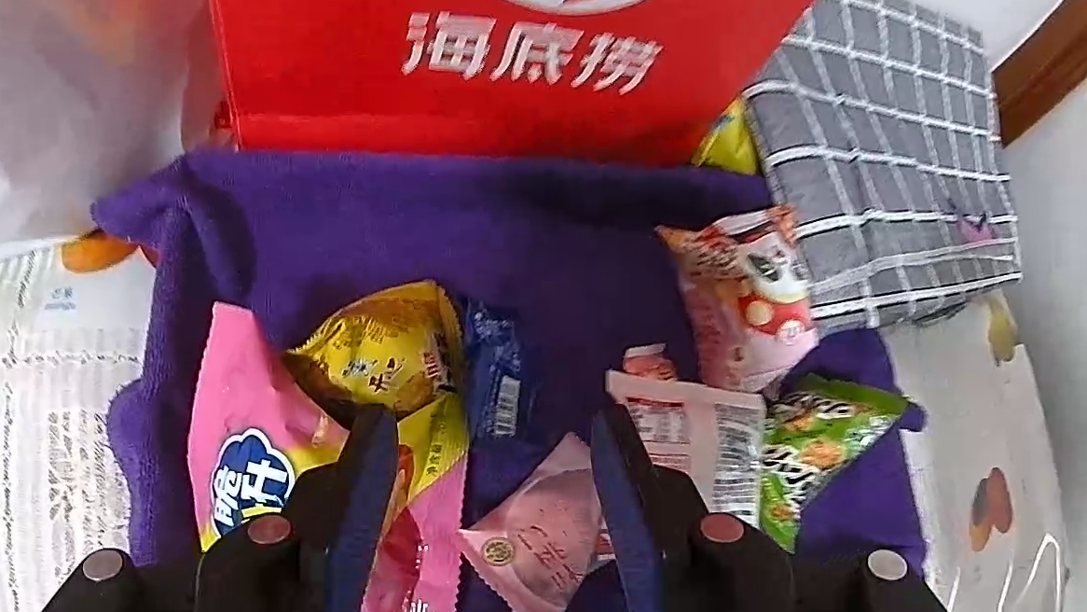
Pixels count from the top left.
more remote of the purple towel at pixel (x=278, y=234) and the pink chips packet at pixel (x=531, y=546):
the purple towel
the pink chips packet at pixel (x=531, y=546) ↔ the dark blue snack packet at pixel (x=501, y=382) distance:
59 millimeters
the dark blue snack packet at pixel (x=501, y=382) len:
46 millimeters
